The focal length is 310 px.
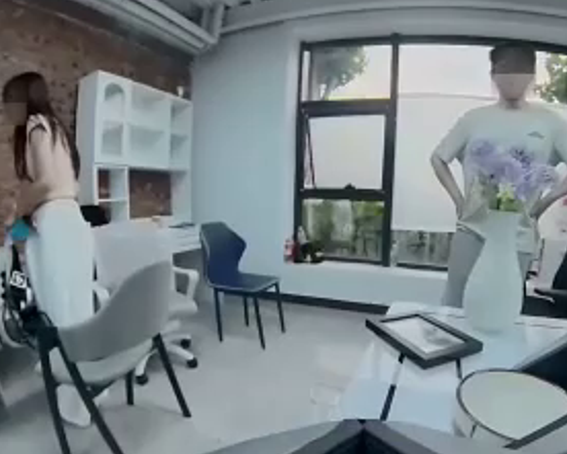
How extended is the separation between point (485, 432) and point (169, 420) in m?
1.598

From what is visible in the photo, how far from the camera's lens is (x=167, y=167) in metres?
2.818

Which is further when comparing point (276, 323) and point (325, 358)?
point (276, 323)

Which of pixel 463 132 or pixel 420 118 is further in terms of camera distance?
pixel 420 118

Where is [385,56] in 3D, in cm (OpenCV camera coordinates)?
(89.4, -165.9, 271.7)

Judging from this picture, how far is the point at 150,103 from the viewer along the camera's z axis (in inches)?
103.14

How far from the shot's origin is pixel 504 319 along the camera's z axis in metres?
0.407

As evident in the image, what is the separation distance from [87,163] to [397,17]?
106.65 inches

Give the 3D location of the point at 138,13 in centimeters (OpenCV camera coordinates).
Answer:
(-124.0, -174.9, 233.0)

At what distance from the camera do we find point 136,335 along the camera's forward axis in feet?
3.365

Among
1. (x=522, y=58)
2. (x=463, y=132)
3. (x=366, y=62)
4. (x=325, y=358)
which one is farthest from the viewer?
(x=366, y=62)

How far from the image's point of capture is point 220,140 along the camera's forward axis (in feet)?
10.483

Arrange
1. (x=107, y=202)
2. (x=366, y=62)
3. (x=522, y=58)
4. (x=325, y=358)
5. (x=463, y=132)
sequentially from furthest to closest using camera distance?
(x=366, y=62)
(x=107, y=202)
(x=325, y=358)
(x=463, y=132)
(x=522, y=58)

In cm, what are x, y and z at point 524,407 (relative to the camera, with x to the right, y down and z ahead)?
(14.9, 11.3, 13.7)

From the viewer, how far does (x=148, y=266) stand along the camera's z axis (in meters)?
1.036

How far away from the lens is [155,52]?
2845 millimetres

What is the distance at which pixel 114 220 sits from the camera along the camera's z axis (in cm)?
251.0

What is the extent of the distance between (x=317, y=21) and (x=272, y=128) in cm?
109.2

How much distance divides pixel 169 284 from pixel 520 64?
5.452 feet

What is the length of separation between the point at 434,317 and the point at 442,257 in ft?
8.021

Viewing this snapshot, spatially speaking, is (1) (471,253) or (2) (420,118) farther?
(2) (420,118)

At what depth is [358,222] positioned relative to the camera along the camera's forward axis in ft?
9.901

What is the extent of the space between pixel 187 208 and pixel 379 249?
1910 millimetres
